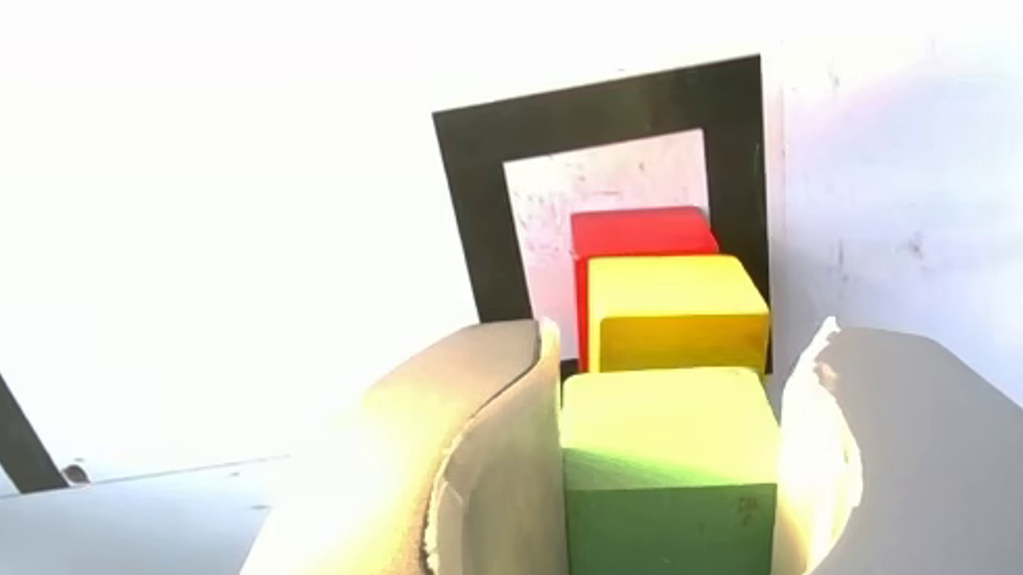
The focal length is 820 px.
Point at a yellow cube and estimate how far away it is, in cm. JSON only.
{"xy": [692, 311], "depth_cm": 18.1}
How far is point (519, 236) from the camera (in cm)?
26.1
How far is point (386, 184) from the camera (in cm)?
25.2
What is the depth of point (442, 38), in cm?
23.0
